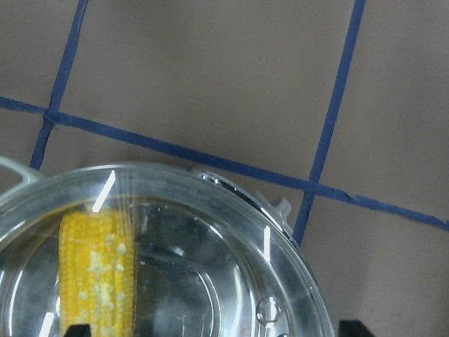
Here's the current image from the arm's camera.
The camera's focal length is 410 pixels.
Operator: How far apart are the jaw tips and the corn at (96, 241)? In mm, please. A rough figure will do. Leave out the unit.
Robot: 109
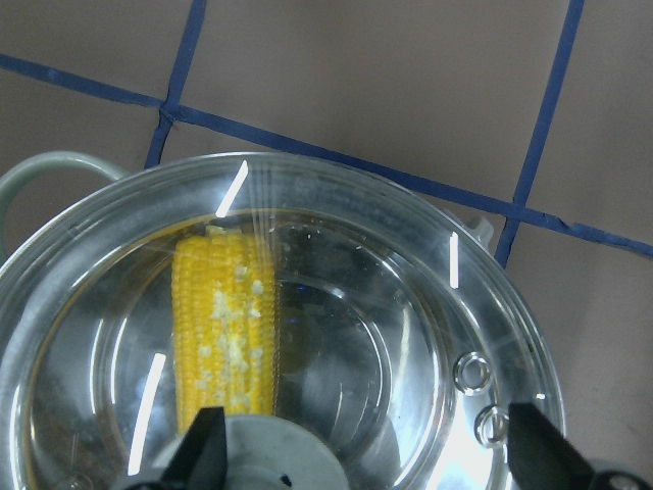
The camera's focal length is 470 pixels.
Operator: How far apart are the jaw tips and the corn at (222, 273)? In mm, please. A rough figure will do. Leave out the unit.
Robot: 90
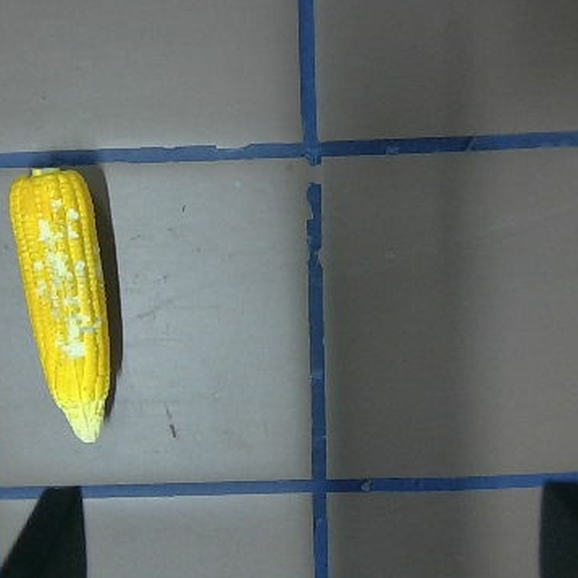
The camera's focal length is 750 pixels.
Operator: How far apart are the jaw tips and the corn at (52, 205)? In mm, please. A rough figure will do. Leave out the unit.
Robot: 326
